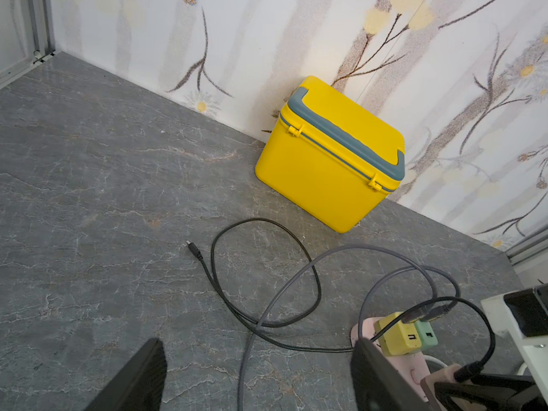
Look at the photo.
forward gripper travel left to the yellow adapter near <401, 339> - 17.1 centimeters.
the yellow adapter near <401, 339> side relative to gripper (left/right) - Right.
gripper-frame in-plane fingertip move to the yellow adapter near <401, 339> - Right by 17.9 centimeters; down by 21.7 centimeters.
